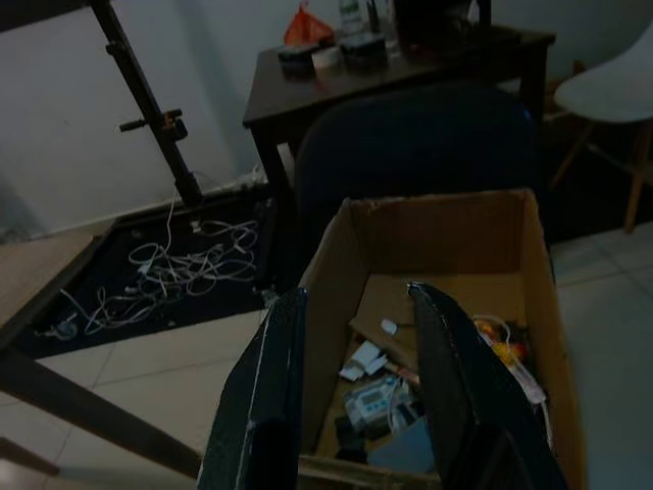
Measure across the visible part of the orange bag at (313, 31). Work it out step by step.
Real size: about 15.9 cm
Opposite edges: (292, 20), (332, 41)
Size in the image = sqrt((332 - 292)^2 + (41 - 20)^2) = 45 px
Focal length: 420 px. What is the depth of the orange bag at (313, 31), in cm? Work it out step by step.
Depth = focal length * real size / size in the image = 420 * 15.9 / 45 = 148.4 cm
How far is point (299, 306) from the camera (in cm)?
9.7
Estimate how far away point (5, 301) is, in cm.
47.1
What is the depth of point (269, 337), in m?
0.08
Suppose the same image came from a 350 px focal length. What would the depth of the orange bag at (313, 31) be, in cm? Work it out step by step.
Depth = focal length * real size / size in the image = 350 * 15.9 / 45 = 123.7 cm
